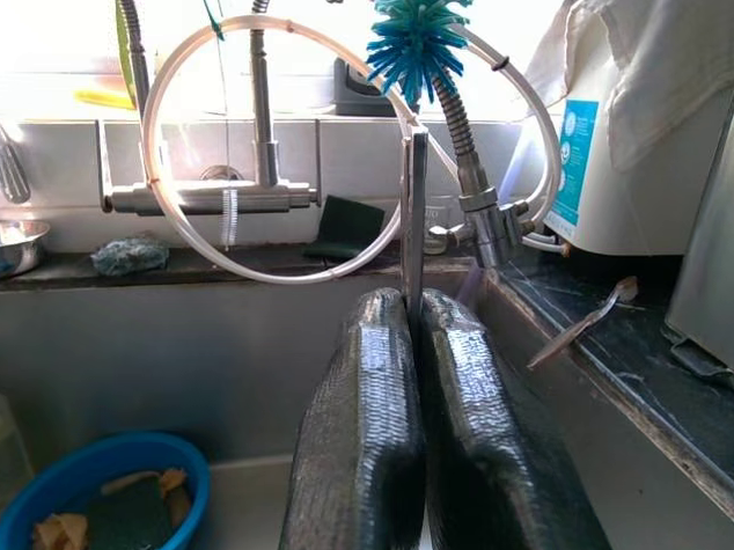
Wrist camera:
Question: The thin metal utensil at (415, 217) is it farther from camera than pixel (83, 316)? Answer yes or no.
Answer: no

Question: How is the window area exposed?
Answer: Very bright, overexposed

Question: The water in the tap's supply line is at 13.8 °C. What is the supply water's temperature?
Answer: 13.8 °C

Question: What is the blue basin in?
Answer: The sink

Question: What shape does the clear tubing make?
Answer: The clear tubing forms a large round loop.

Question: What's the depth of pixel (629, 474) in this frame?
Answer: Depth: 0.251 m.

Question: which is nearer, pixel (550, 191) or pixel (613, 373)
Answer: That's pixel (613, 373).

